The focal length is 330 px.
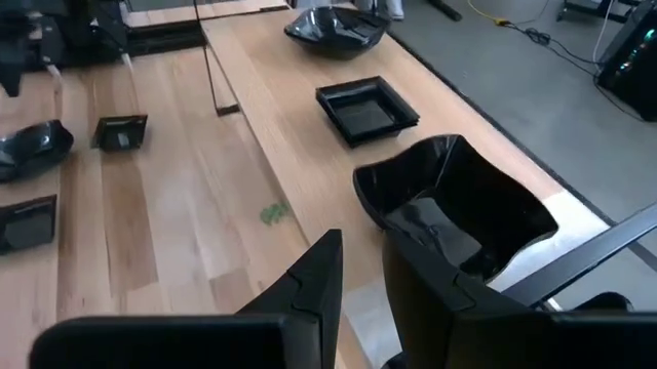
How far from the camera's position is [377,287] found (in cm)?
18.6

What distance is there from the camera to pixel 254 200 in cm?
39.8

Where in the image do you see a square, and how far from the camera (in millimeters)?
(366, 108), 274 millimeters

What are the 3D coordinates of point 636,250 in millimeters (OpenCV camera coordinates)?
(1288, 280, 1398)

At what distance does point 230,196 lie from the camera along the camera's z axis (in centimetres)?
40.0

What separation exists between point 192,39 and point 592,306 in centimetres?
70.8

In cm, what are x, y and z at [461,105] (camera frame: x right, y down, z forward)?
(11.8, -7.4, 30.7)

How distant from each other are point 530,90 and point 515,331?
102.36 inches

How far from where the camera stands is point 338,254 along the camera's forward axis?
0.09 m

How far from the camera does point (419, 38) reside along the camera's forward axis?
8.406 ft

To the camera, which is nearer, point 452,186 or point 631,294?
point 452,186

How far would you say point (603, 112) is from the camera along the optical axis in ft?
6.86

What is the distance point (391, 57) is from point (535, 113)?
2.09 metres

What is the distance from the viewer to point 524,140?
1.85 m

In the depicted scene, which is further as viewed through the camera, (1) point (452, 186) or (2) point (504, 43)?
(2) point (504, 43)

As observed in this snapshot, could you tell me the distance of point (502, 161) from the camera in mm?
262

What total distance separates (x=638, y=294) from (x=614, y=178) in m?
0.69

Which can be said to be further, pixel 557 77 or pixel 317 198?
pixel 557 77
